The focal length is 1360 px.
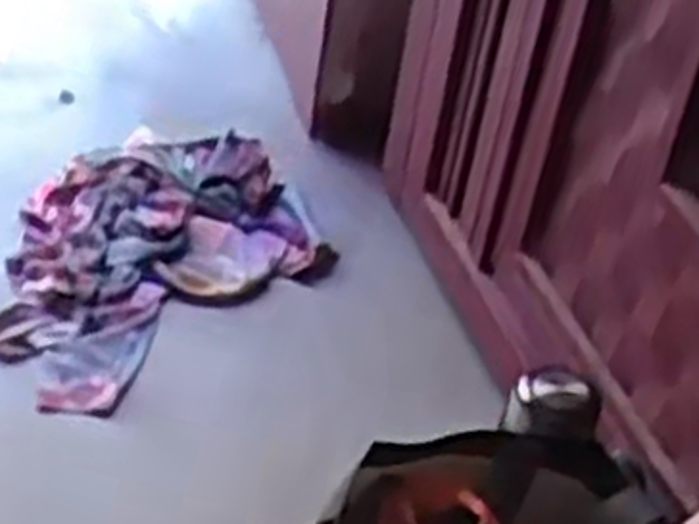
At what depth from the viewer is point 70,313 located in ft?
4.627

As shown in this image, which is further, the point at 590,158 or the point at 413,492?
the point at 590,158

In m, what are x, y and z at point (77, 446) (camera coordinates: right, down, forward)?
(-0.265, 0.181, 1.308)

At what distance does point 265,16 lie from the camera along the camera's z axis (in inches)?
83.71

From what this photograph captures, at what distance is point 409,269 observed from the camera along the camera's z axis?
1.580m

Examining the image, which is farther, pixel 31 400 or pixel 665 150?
pixel 31 400

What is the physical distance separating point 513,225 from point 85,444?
49.3cm

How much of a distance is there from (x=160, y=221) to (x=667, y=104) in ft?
2.004

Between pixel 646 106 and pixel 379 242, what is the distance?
0.497 m

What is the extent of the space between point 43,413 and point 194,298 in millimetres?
257

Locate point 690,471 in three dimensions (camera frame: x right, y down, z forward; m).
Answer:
(0.271, 0.169, 1.148)

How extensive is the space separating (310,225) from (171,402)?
324 millimetres

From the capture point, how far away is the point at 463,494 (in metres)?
0.965

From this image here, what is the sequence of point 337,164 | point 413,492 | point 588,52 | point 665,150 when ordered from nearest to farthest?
point 413,492 < point 665,150 < point 588,52 < point 337,164

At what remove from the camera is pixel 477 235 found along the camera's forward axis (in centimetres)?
151.3

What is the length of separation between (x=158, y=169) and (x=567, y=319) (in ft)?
1.665

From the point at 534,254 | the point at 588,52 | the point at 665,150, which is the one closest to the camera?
the point at 665,150

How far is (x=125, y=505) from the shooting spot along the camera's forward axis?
1.309 m

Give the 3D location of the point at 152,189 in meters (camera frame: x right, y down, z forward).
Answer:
(-0.225, -0.084, 1.543)

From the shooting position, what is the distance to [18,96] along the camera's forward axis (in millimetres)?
1810

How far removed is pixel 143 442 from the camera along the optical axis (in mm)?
1328

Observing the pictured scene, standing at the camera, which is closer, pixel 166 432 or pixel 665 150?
pixel 665 150

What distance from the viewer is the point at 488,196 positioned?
5.120 feet
